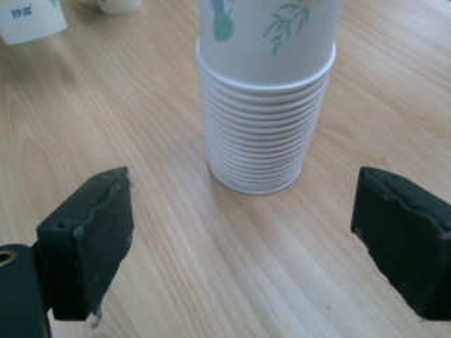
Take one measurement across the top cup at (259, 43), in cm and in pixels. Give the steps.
Actual size ≈ 6.2 cm
Edges: (199, 43), (333, 43)
Size in the image = 333 − 199 = 134 px
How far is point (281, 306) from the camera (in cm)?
17.4
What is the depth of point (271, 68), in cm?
13.4
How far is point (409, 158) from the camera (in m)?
0.230
